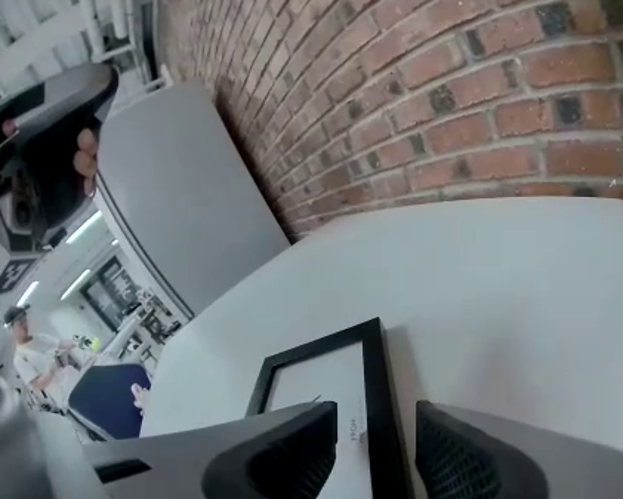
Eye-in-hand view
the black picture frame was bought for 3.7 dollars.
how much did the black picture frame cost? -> 3.7 dollars
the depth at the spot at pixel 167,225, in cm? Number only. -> 84.7
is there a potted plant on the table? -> no
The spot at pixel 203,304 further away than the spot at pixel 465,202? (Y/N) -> Y
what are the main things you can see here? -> picture frame, white table, brick wall, gripper fingers, person in a cap
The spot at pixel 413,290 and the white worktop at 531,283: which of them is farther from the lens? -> spot at pixel 413,290
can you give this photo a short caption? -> a gripper reaching for a black frame by a brick wall
